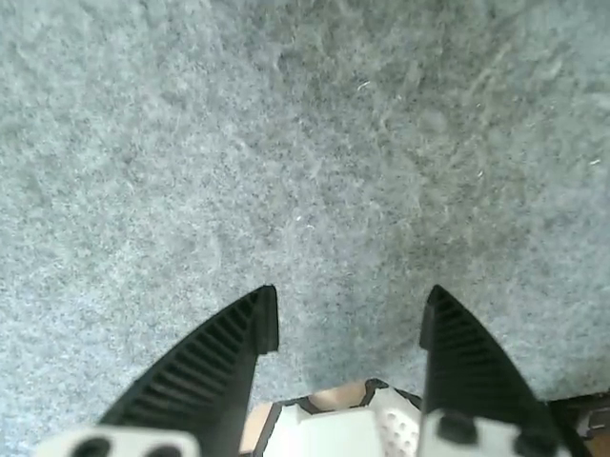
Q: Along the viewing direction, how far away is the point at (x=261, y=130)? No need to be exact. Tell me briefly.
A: I'd estimate 17 centimetres.
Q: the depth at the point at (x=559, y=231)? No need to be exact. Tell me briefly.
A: Looks like 20 centimetres.
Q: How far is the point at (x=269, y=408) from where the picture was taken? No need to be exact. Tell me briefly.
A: Close to 26 centimetres.
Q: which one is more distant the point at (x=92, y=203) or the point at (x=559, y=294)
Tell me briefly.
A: The point at (x=559, y=294) is more distant.
